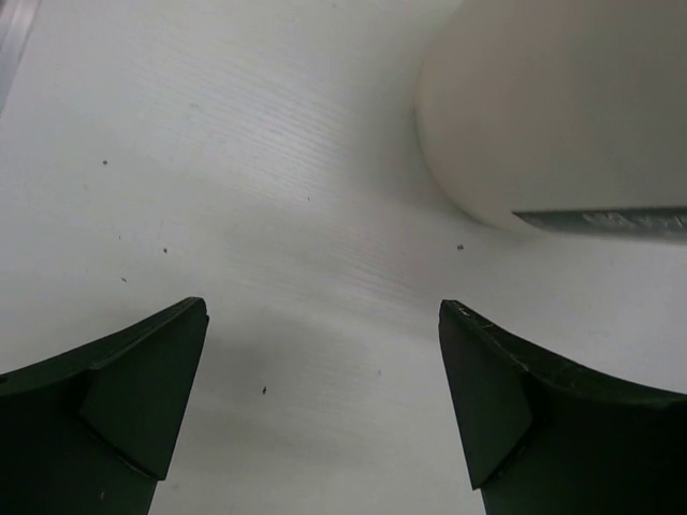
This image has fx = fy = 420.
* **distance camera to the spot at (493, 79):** 176 millimeters.
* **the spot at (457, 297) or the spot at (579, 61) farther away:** The spot at (457, 297).
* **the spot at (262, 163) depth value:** 255 millimeters.
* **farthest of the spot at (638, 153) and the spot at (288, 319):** The spot at (288, 319).
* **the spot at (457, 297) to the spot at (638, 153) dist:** 168 millimeters.
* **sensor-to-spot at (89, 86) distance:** 234 millimeters.
